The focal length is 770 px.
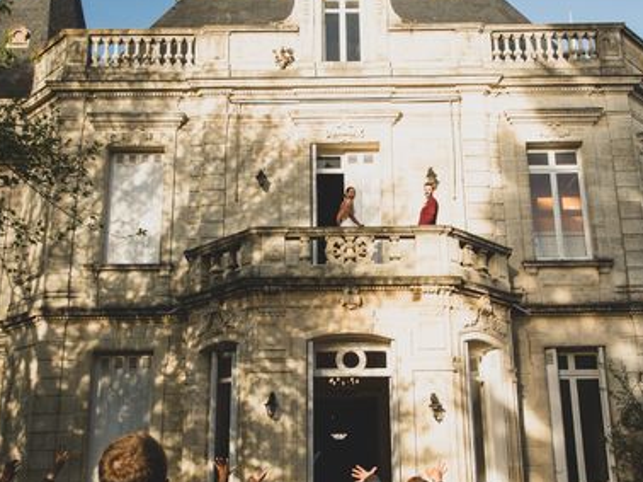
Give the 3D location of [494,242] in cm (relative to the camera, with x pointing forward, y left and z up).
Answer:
(1429, -323, -3)

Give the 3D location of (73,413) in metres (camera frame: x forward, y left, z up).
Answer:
(14.61, 4.72, -3.28)

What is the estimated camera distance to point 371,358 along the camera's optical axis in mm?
13253

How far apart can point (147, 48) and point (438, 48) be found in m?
6.33

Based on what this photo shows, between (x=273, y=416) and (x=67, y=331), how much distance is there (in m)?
5.12

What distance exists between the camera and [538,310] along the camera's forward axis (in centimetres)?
1488

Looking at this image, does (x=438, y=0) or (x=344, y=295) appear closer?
(x=344, y=295)

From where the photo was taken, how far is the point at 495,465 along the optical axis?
43.4 feet

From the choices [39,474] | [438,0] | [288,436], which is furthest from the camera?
[438,0]

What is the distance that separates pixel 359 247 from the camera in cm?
1303

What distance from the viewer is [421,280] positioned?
12805mm

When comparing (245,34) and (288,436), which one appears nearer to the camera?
(288,436)

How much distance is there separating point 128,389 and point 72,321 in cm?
175

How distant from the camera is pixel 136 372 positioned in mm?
14990

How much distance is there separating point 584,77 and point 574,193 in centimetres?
248

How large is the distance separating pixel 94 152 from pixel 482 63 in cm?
827

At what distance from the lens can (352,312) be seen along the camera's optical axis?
12.8 meters

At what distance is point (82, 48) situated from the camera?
660 inches

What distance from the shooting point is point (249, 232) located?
13260mm

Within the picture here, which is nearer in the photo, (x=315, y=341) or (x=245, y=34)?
(x=315, y=341)

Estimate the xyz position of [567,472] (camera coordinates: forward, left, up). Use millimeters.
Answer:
(14241, -4596, -4324)

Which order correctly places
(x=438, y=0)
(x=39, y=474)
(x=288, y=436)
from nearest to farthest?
(x=288, y=436) < (x=39, y=474) < (x=438, y=0)

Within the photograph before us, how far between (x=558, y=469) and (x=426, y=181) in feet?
19.8
